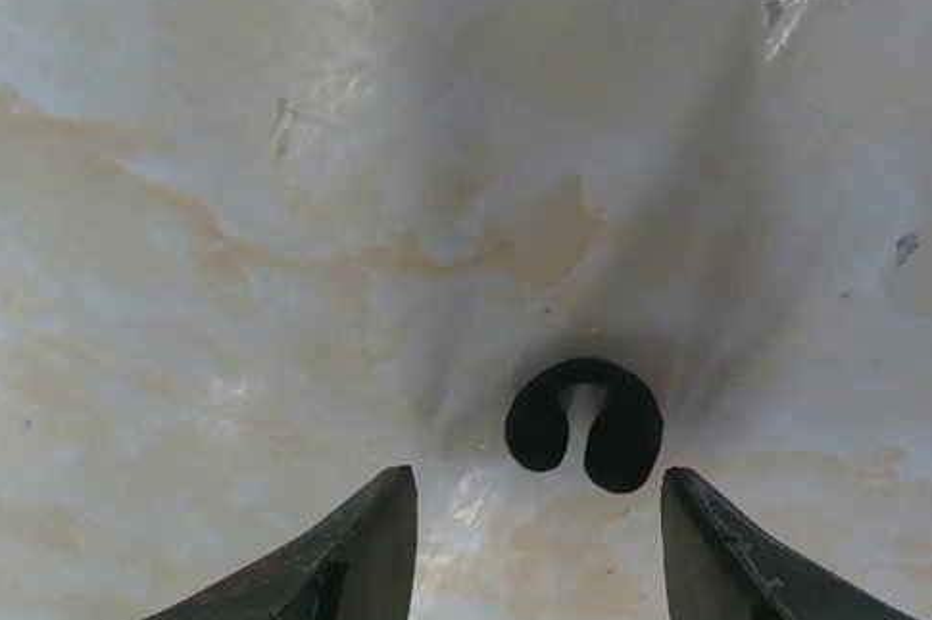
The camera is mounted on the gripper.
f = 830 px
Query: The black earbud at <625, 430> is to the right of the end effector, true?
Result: yes
